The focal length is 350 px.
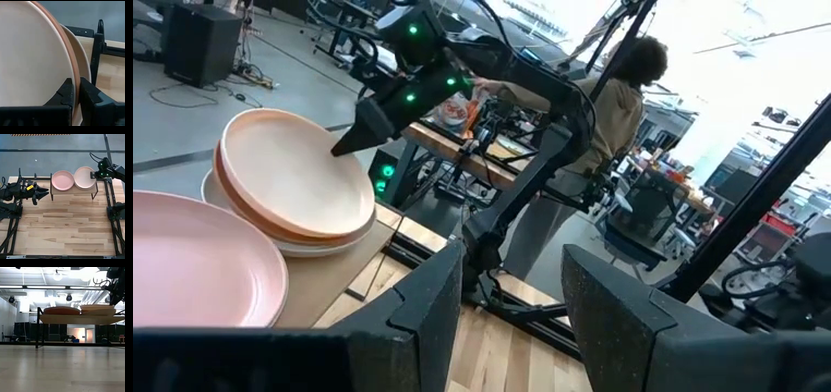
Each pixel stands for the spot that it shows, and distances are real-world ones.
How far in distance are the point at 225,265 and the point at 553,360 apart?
0.599m

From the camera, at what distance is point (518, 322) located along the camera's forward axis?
74.8cm

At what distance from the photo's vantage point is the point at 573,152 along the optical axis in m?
0.651

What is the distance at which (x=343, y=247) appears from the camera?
0.432m

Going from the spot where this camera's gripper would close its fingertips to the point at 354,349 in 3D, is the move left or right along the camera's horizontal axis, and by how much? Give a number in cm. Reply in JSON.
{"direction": "left", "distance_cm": 2.3}

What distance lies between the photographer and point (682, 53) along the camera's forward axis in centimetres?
467.6

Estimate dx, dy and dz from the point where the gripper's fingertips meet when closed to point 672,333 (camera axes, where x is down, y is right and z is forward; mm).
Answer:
(3, 21, -52)

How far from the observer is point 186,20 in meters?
2.831

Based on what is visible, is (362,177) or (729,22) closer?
(362,177)

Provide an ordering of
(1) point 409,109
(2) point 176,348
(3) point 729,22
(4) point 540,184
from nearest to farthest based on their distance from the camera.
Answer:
(2) point 176,348
(1) point 409,109
(4) point 540,184
(3) point 729,22

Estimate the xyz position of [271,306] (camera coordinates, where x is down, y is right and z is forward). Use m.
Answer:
(0.089, -0.177, 0.290)

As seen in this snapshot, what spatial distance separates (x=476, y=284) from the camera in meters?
0.739

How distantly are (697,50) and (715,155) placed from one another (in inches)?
56.93

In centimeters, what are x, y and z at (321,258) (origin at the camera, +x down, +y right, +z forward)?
(7.3, -19.8, 42.7)

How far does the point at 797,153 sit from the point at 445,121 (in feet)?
5.517

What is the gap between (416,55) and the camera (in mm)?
445

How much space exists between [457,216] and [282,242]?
240.7 centimetres

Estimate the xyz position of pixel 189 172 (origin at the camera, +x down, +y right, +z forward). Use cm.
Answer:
(-15.0, -169.4, 201.1)

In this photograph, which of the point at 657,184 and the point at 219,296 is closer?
the point at 219,296

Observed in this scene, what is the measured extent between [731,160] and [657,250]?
2.653 metres

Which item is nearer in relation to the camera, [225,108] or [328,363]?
[328,363]

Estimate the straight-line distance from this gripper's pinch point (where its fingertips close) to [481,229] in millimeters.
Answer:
587

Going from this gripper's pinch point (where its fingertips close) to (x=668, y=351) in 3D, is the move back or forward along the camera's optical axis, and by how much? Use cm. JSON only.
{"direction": "back", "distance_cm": 5.5}

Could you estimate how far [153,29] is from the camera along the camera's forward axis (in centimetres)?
325.3

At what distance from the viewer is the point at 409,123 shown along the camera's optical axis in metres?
0.484

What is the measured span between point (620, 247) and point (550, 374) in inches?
109.91

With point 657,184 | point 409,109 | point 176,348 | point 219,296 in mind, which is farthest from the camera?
point 657,184
